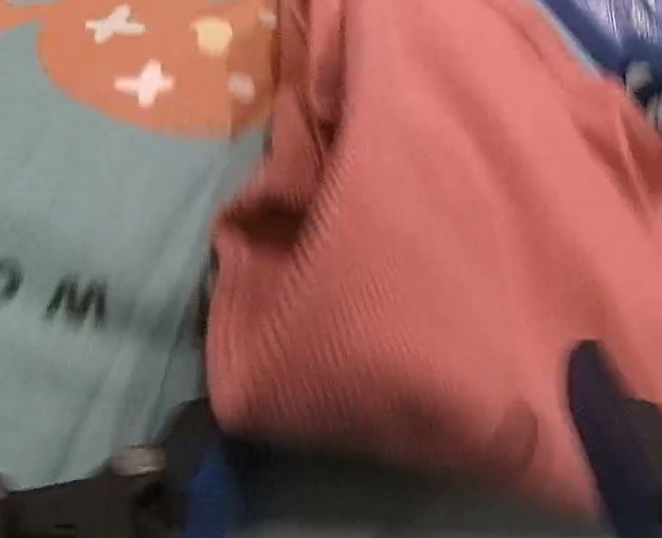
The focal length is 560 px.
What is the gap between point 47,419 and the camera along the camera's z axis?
0.094 m

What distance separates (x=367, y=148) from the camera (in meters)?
0.127

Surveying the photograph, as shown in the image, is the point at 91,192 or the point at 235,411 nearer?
the point at 235,411

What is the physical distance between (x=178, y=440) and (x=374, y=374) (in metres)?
0.038

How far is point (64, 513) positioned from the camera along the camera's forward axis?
0.073 meters

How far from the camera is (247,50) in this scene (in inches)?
6.46

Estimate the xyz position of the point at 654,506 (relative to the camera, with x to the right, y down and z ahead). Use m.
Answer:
(0.046, 0.038, 0.068)

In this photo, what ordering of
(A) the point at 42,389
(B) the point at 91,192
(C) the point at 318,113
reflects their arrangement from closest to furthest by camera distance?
1. (A) the point at 42,389
2. (B) the point at 91,192
3. (C) the point at 318,113

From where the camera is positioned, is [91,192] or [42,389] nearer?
[42,389]

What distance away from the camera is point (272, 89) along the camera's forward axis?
159 millimetres

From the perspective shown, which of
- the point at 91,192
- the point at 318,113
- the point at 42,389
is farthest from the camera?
the point at 318,113

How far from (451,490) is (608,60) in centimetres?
61.5

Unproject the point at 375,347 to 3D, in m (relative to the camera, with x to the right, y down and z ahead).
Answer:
(0.008, 0.015, 0.105)

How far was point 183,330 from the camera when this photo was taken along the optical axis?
11.5 cm

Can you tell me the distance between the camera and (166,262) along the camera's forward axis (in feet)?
0.393

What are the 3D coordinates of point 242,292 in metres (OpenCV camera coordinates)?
(-0.018, 0.005, 0.114)

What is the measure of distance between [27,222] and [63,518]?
66 millimetres

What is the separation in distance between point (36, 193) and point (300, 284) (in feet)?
0.217

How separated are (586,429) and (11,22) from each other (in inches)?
7.30

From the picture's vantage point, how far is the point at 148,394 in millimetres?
105

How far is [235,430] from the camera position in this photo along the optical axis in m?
0.100

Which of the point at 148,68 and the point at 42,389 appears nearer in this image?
the point at 42,389

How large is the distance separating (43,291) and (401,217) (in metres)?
0.080
